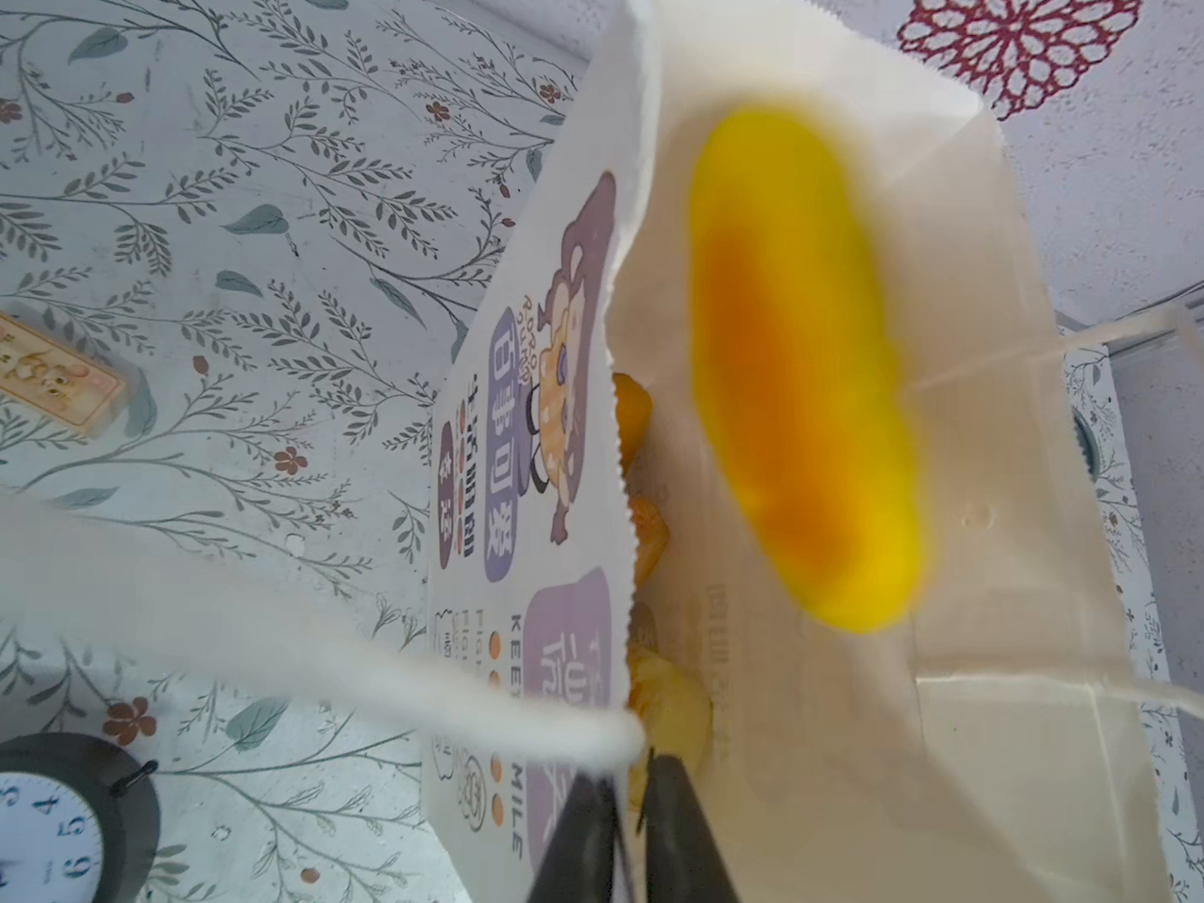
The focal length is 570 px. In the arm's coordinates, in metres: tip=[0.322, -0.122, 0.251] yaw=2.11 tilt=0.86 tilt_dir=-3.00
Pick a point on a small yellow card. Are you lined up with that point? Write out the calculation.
Small yellow card: at (12, 357)
Going straight down, the gripper lands at: (440, 700)
Gap right in the image ≈ -0.200 m
Gap up in the image ≈ 0.142 m
Image right, in the arm's axes = (cos(yaw), sin(yaw)) = (cos(2.11), sin(2.11)) = (-0.513, 0.858)
Image up, in the arm's axes = (-sin(yaw), cos(yaw)) = (-0.858, -0.513)
Move = gap right × image right + gap up × image up = -0.200 × (-0.513, 0.858) + 0.142 × (-0.858, -0.513) = (-0.019, -0.244) m
Goal = tip + move = (0.322, -0.122) + (-0.019, -0.244) = (0.303, -0.366) m
Distance to move = √((-0.019)² + (-0.244)²) = 0.245 m
Lined up (within 0.02 m)? 0.245 ≥ 0.02, so no
